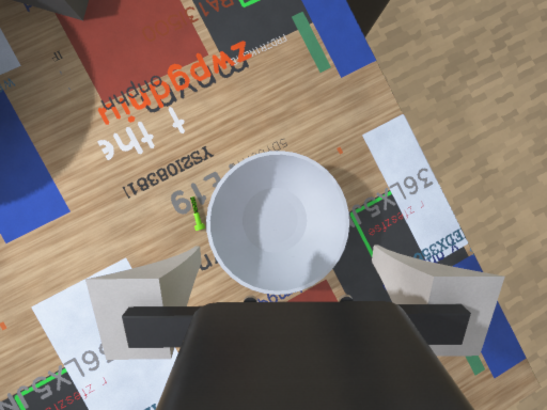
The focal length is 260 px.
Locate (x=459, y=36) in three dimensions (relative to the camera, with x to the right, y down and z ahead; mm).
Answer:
(760, -686, 1045)

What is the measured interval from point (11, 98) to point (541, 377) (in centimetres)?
177.1

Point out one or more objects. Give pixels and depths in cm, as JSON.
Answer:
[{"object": "bowl", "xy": [278, 222], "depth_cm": 25.5}, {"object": "bolt", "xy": [197, 215], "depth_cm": 24.6}]

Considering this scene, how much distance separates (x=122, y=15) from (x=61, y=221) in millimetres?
207

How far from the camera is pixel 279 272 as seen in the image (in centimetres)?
23.7

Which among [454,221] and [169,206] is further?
[454,221]

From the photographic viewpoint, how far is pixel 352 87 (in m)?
0.268

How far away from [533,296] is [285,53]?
1.428 metres

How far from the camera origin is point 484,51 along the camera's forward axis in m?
1.053

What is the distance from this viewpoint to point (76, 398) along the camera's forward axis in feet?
0.792

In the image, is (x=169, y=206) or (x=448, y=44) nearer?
(x=169, y=206)

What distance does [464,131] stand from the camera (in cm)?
104.1

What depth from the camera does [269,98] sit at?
0.854ft

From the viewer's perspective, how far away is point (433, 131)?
1.030 m

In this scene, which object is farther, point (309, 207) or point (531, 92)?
point (531, 92)

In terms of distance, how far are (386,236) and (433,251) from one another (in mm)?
55

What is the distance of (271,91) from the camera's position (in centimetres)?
26.1

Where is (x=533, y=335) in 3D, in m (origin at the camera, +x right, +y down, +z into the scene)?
(1.071, 0.539, 1.055)
